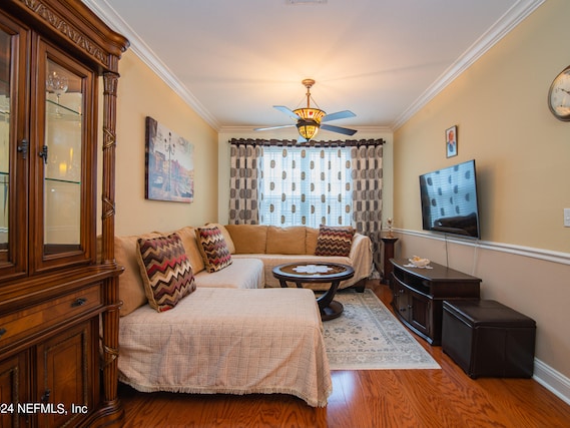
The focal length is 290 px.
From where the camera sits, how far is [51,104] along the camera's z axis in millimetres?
1357

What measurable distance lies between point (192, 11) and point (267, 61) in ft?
2.76

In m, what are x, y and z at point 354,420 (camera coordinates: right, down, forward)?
(0.38, 1.14, 1.58)

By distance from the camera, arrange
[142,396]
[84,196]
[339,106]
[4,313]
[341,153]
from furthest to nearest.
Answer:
[341,153] > [339,106] > [142,396] > [84,196] > [4,313]

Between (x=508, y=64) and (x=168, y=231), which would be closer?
(x=508, y=64)

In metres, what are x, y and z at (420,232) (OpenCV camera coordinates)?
(1.84, 0.24, 3.82)

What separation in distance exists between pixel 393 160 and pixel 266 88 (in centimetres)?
264

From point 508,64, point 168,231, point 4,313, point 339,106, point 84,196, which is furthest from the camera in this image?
point 339,106

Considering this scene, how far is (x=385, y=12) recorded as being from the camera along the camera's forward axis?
2.07 meters

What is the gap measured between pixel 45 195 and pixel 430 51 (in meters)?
3.05

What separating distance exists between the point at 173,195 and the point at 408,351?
9.30ft

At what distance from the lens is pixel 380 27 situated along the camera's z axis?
7.35 ft

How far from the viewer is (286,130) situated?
504 centimetres

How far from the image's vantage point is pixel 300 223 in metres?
5.11

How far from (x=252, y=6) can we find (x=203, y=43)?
0.68m

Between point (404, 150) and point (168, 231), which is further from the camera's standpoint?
point (404, 150)

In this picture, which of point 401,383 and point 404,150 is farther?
point 404,150

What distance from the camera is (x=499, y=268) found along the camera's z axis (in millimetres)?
2273

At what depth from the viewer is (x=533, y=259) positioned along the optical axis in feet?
6.37

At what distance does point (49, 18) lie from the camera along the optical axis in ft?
4.07

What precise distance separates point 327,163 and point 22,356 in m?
4.50

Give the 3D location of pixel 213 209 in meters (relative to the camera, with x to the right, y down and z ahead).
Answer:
(-1.20, -0.07, 4.96)

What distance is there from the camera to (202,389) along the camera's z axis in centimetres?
170
